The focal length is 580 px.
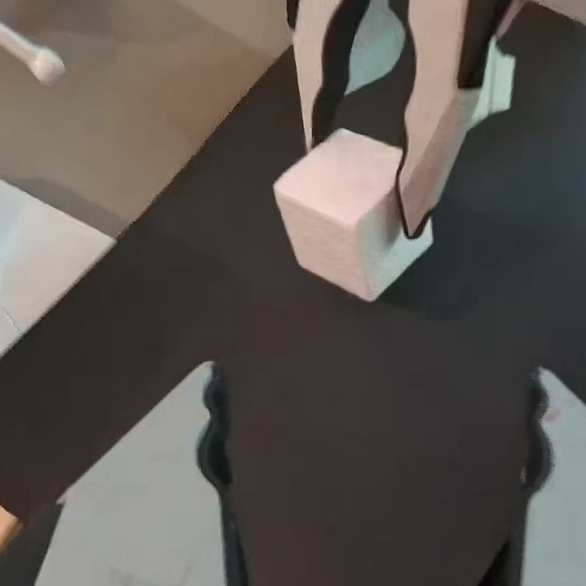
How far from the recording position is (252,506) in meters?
0.30

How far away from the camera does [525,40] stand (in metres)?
0.40

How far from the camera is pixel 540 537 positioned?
7.4 cm

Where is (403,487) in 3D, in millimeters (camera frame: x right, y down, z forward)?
(58, 103, 288)

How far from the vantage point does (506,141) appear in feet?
1.22

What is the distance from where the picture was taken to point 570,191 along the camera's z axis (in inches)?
13.62

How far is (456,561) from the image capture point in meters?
0.27

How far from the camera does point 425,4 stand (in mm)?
228

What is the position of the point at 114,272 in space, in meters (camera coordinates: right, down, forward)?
(-0.102, -0.006, 0.376)

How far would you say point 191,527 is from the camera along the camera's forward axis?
0.08m

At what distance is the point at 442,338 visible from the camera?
321mm
